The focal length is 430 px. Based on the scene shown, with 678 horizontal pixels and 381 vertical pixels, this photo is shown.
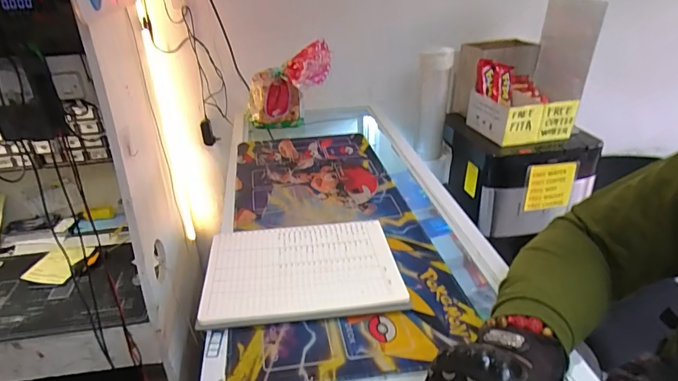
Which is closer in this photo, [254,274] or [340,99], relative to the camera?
[254,274]

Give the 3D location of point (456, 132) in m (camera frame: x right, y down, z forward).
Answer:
(0.318, -0.156, 1.206)

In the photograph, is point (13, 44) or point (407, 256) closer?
point (407, 256)

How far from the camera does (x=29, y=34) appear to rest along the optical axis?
698 millimetres

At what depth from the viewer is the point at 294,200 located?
2.530ft

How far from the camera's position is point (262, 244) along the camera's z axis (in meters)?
0.630

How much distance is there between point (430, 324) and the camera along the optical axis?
20.11 inches

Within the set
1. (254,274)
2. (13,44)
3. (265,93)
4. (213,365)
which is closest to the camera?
(213,365)

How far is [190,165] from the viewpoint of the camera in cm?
114.8

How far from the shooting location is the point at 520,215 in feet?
3.508

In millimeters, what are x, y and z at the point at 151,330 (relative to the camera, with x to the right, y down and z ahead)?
(-396, 296, 880)

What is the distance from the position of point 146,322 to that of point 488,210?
82.9 cm

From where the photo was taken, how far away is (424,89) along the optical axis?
3.758ft

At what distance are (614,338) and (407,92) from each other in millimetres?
766

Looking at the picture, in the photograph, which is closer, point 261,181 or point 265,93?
point 261,181

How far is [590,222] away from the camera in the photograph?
55.2 centimetres

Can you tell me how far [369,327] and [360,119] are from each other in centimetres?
81.5

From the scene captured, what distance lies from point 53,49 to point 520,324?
0.797 m

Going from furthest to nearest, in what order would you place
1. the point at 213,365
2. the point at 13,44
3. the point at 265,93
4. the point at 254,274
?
the point at 265,93 → the point at 13,44 → the point at 254,274 → the point at 213,365

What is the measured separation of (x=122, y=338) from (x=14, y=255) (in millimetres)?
431

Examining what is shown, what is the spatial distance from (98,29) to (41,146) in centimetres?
42.4

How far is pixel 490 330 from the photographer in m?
0.412

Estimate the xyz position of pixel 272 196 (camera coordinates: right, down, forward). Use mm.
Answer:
(-121, 11, 780)
